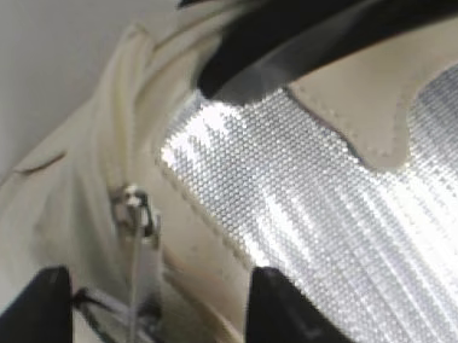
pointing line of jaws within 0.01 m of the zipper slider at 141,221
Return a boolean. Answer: False
